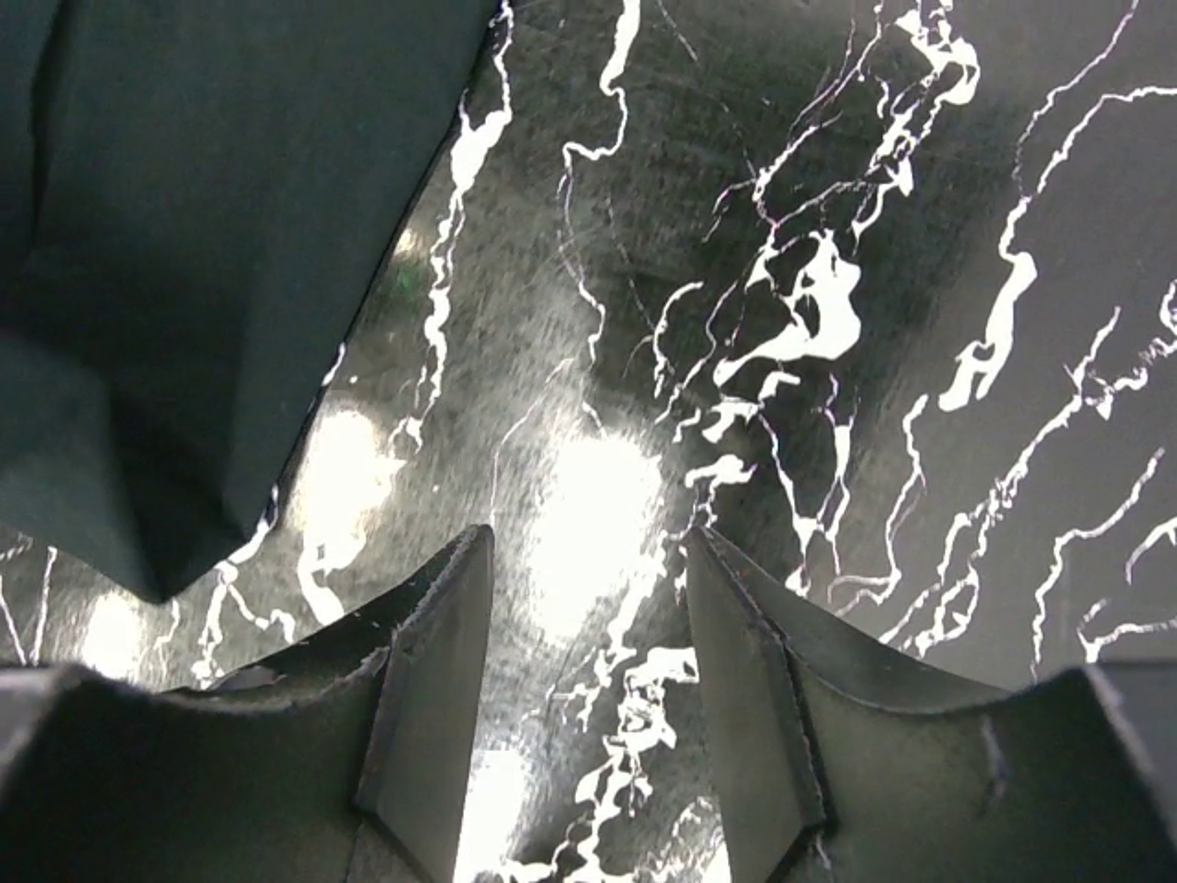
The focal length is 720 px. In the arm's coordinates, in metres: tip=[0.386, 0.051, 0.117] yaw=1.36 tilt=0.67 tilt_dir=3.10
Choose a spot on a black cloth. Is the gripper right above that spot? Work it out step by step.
Black cloth: at (214, 160)
Spot straight below the gripper: (632, 441)
Error right in the image ~ -0.147 m
Error up in the image ~ 0.097 m
Image right, in the arm's axes = (cos(yaw), sin(yaw)) = (cos(1.36), sin(1.36)) = (0.209, 0.978)
Image up, in the arm's axes = (-sin(yaw), cos(yaw)) = (-0.978, 0.209)
Move = error right * image right + error up * image up = -0.147 * (0.209, 0.978) + 0.097 * (-0.978, 0.209) = (-0.126, -0.123) m
Target = tip + move = (0.386, 0.051) + (-0.126, -0.123) = (0.260, -0.072) m
Distance to move = sqrt((-0.126)**2 + (-0.123)**2) = 0.176 m
Lined up (within 0.02 m)? 0.176 >= 0.02, so no
